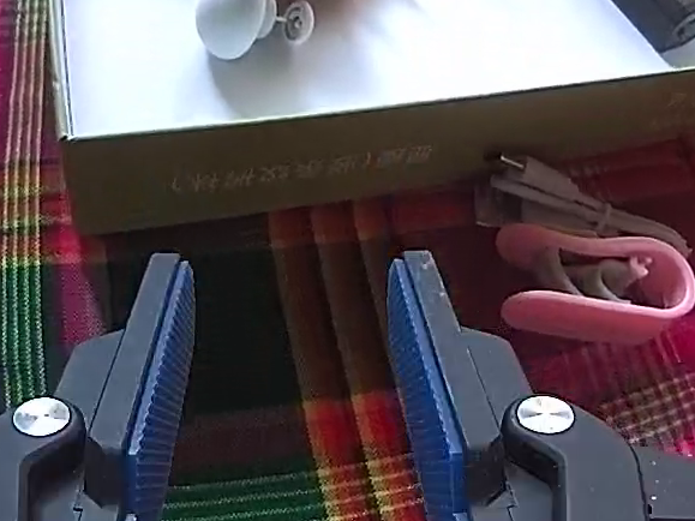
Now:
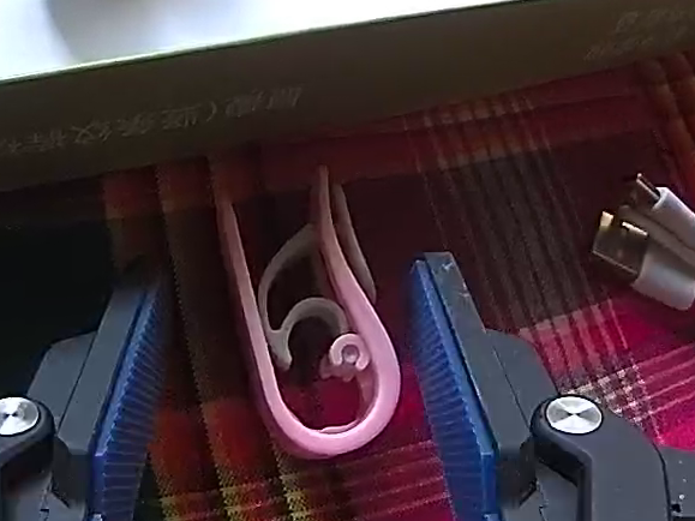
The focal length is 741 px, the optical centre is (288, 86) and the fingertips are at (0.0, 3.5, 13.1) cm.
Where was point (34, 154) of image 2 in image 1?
[226, 189]
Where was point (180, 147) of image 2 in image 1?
[333, 191]
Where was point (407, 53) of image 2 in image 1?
[513, 121]
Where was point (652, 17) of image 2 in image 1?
out of view
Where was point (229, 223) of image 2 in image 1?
[368, 256]
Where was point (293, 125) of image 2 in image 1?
[419, 177]
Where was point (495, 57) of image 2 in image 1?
[571, 128]
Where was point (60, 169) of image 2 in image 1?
[241, 205]
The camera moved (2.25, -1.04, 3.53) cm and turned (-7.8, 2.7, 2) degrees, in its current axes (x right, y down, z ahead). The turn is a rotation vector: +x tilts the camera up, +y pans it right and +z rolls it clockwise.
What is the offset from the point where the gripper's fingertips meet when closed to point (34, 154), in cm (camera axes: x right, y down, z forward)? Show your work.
Match in image 1: (226, 189)
Lens distortion: small
Without the rotation = (226, 189) rotated by (7.8, -2.7, -2) degrees = (193, 90)
Parallax in x = 193 − 34 = 159 px
Pixels from centre = 193 − 288 = -95 px
Depth = (focal length × move right − pixels from centre × move ahead) / parallax = (741 × 2.25 − (-95) × 3.53) / 159 = (1667.25 − (-335.35)) / 159 = 2002.6 / 159 = 12.6 cm
Right of the camera ≈ -4.5 cm
Down from the camera ≈ 1.2 cm
Offset = (right, down, depth) − fingertips = (-4.5, 1.2, 12.6) − (0.0, 3.5, 13.1) = (-4.5, -2.3, -0.5) cm
If I closed now, would that point be between the fingertips? no
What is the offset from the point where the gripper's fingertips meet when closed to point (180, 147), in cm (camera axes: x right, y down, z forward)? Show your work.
Match in image 1: (333, 191)
Lens distortion: small
Without the rotation = (333, 191) rotated by (7.8, -2.7, -2) degrees = (300, 88)
Parallax in x = 300 − 180 = 120 px
Pixels from centre = 300 − 288 = 12 px
Depth = (focal length × move right − pixels from centre × move ahead) / parallax = (741 × 2.25 − 12 × 3.53) / 120 = (1667.25 − 42.36) / 120 = 1624.89 / 120 = 13.5 cm
Right of the camera = (x − centre x) × depth / focal length = (180 − 288) × 13.5 / 741 = -2.0 cm
Down from the camera = (y − centre y) × depth / focal length = (147 − 86) × 13.5 / 741 = 1.1 cm
Offset = (right, down, depth) − fingertips = (-2.0, 1.1, 13.5) − (0.0, 3.5, 13.1) = (-2.0, -2.4, 0.4) cm
If I closed now, would that point be between the fingertips? no
